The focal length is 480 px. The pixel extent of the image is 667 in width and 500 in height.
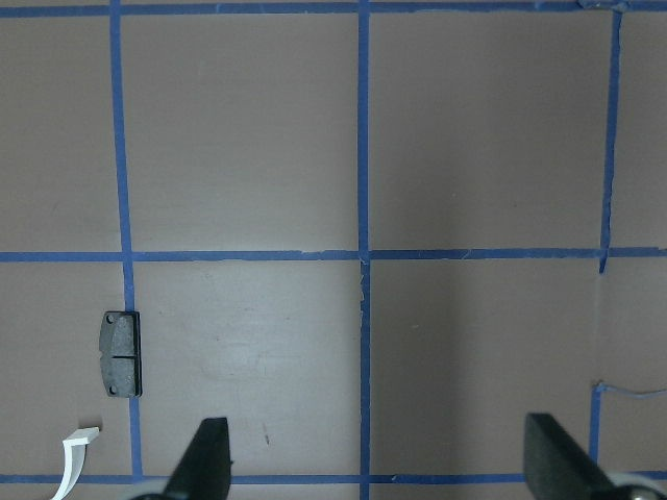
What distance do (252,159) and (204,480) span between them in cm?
39.2

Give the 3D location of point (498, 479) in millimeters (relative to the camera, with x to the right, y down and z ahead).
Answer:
(172, 241, 510)

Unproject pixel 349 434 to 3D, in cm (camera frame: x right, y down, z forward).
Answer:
(1.4, 19.2, 50.6)

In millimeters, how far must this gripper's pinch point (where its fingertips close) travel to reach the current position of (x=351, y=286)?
331

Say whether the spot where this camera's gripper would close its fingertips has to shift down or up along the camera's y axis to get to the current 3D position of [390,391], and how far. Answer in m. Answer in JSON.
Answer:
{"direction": "down", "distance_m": 0.087}

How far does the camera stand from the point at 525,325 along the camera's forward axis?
49.4 centimetres

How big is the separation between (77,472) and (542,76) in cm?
61.7

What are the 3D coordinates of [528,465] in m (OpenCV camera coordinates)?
(0.057, 0.063, 0.142)

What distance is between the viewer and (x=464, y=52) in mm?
467

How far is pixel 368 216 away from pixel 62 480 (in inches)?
16.89

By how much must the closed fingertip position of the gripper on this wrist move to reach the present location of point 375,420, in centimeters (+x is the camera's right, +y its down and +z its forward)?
(2.9, 11.8, 34.4)

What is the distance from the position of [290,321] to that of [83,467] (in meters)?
0.271

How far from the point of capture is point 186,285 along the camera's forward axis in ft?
1.611

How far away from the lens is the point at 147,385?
50.2cm

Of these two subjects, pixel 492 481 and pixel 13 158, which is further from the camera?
pixel 492 481

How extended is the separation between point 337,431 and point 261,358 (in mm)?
111

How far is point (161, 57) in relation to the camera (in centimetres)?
46.8

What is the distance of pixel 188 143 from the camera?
0.477m

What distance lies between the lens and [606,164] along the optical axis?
47.7 cm

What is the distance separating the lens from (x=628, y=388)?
50.1cm

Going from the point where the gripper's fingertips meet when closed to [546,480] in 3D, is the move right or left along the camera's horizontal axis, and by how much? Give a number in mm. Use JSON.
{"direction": "right", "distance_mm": 44}

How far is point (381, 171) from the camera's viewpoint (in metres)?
0.479

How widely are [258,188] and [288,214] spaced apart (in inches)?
1.52

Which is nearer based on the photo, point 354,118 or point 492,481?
point 354,118
